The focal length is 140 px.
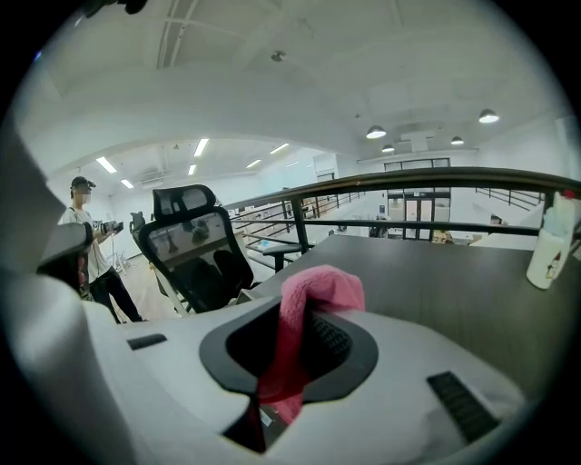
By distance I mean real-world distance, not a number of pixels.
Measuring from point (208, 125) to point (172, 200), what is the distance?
1.949 metres

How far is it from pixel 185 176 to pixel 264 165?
12.121ft

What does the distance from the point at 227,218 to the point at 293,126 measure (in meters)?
2.965

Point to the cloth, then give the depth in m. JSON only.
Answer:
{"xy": [319, 286], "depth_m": 0.088}

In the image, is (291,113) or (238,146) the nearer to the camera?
(291,113)

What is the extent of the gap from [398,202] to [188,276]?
8.500m

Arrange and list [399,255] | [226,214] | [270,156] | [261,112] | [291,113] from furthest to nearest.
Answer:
1. [270,156]
2. [291,113]
3. [261,112]
4. [226,214]
5. [399,255]

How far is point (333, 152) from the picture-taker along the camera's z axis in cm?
410.1

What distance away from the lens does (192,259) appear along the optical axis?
0.547m

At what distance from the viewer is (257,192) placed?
6.374 m

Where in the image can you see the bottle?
(551, 240)

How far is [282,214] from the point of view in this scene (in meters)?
3.077

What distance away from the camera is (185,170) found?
4896 mm

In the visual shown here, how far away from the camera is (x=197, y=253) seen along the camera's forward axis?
0.583 m

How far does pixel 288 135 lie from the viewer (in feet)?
8.724

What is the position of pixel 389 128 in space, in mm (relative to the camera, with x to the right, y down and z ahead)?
(3674, -3778, 3781)

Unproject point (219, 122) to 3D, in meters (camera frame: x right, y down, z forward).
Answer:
(-1.150, -1.704, 1.699)

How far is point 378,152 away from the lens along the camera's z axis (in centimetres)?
503.7

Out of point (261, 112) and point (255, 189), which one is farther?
point (255, 189)
